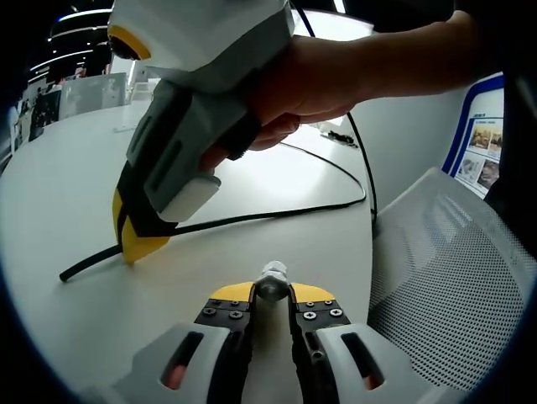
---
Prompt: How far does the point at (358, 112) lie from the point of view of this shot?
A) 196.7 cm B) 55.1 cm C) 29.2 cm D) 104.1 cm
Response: A) 196.7 cm

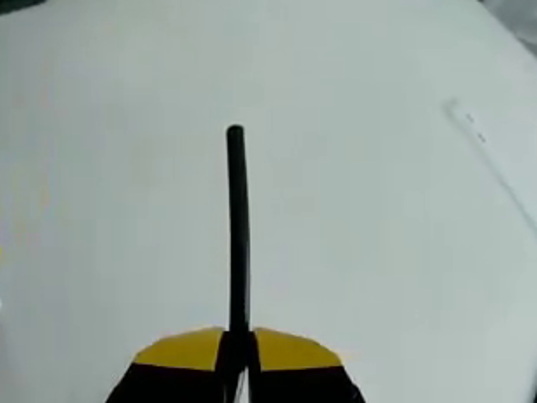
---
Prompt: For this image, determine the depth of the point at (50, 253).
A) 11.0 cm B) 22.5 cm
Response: B) 22.5 cm

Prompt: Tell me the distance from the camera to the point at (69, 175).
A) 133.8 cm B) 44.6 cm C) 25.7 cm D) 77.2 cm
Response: C) 25.7 cm

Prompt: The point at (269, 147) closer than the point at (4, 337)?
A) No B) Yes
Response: A) No

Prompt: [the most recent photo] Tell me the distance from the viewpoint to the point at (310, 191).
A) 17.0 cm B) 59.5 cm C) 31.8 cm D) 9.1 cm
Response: C) 31.8 cm

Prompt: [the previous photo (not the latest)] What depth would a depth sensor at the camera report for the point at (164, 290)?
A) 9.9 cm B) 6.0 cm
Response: A) 9.9 cm

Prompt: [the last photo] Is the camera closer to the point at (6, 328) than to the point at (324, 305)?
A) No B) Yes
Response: B) Yes

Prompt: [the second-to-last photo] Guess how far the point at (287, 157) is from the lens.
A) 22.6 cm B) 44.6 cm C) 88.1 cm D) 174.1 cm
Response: B) 44.6 cm

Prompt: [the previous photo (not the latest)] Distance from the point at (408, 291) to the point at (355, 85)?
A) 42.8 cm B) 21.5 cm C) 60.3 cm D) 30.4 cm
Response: B) 21.5 cm

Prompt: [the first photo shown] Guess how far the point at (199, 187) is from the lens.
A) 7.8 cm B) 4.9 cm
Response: A) 7.8 cm

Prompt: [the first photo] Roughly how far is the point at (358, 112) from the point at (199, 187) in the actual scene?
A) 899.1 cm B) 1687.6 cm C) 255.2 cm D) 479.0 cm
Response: C) 255.2 cm

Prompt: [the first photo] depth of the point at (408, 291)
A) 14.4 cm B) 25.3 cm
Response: A) 14.4 cm

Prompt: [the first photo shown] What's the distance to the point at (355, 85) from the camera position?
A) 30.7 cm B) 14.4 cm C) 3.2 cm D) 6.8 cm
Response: D) 6.8 cm

